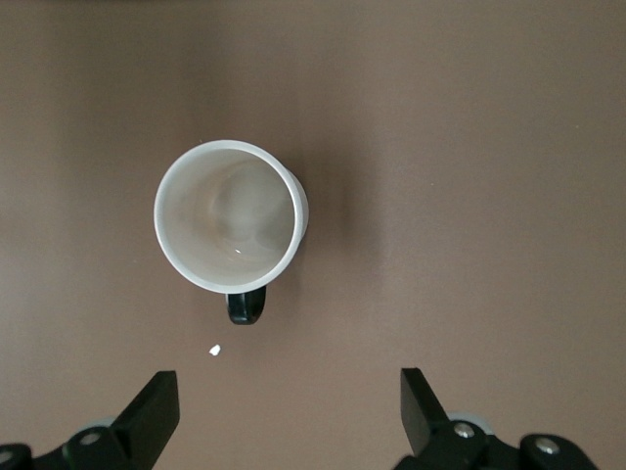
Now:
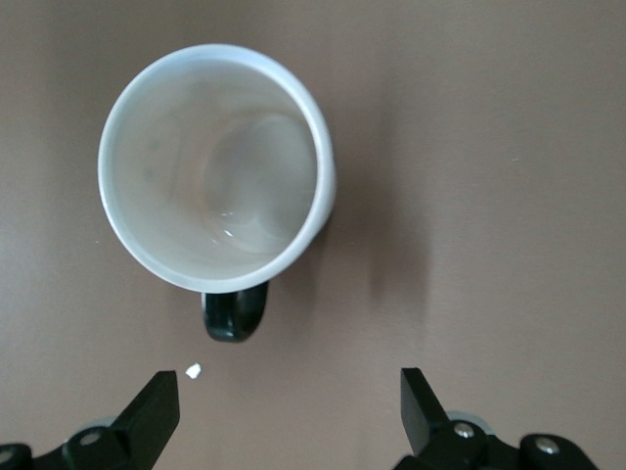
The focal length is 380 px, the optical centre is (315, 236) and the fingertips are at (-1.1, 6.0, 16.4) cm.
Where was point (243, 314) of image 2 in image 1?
[252, 305]
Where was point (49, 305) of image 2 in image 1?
[101, 310]
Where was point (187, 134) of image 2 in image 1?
[201, 185]
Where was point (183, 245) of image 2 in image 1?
[208, 262]
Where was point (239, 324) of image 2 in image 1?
[250, 312]
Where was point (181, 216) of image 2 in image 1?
[202, 242]
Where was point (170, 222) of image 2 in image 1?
[197, 247]
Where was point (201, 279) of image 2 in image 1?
[224, 285]
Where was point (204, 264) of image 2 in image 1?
[225, 274]
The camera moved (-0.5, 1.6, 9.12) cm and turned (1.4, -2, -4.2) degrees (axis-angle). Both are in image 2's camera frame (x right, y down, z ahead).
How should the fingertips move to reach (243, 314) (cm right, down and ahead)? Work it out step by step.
Same point in image 1: (252, 305)
Lens distortion: small
With the camera's turn undone = (252, 305) rotated by (-1.4, 2, 4.2) degrees = (260, 310)
Shift in x = 260 − 243 = 17 px
Pixels from centre = 260 − 315 = -55 px
Depth = (focal length × move right − pixels from centre × move ahead) / shift = (380 × (-0.5) − (-55) × 9.12) / 17 = (-190 − (-501.6)) / 17 = 311.6 / 17 = 18.3 cm
Right of the camera = (x − centre x) × depth / focal length = (243 − 315) × 18.3 / 380 = -3.5 cm
Down from the camera = (y − centre y) × depth / focal length = (314 − 236) × 18.3 / 380 = 3.8 cm
From the fingertips = (right, down, depth) − fingertips = (-3.5, 3.8, 18.3) − (-1.1, 6.0, 16.4) = (-2.4, -2.2, 1.9) cm
Between the fingers? no
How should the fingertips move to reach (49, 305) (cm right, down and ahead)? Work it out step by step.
Same point in image 1: (101, 310)
Lens distortion: small
With the camera's turn undone = (101, 310) rotated by (-1.4, 2, 4.2) degrees = (112, 303)
Shift in x = 112 − 49 = 63 px
Pixels from centre = 112 − 315 = -203 px
Depth = (focal length × move right − pixels from centre × move ahead) / shift = (380 × (-0.5) − (-203) × 9.12) / 63 = (-190 − (-1851.36)) / 63 = 1661.36 / 63 = 26.4 cm
Right of the camera ≈ -18.8 cm
Down from the camera ≈ 4.8 cm
From the fingertips = (right, down, depth) − fingertips = (-18.8, 4.8, 26.4) − (-1.1, 6.0, 16.4) = (-17.7, -1.2, 10.0) cm
Between the fingers? no
